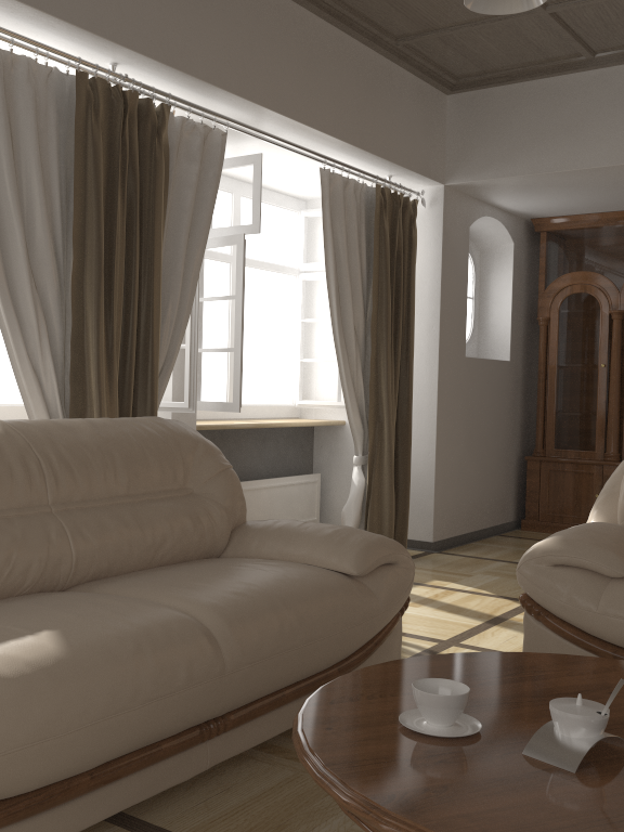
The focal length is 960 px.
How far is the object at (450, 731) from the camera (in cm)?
177.6
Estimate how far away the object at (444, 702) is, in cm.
178.0
